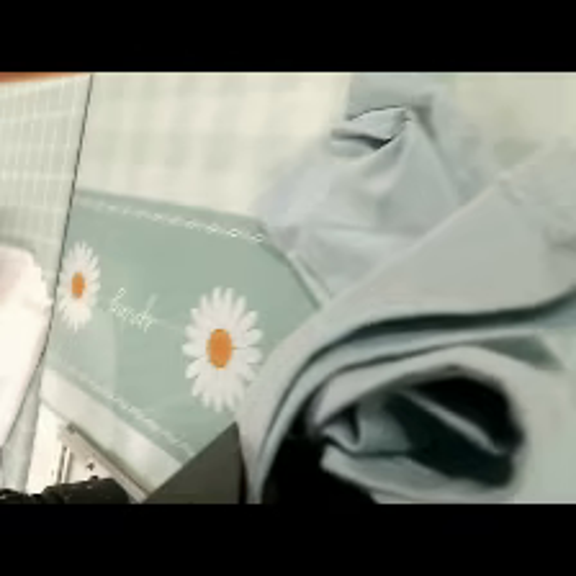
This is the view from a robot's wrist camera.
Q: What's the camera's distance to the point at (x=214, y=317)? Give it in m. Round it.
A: 0.60 m
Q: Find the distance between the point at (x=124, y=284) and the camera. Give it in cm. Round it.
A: 73 cm
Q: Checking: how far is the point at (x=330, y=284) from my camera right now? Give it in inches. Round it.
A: 19 in
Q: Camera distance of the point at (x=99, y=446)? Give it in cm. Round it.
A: 75 cm
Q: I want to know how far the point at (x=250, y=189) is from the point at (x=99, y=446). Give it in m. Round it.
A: 0.39 m
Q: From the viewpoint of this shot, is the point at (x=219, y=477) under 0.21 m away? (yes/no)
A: yes
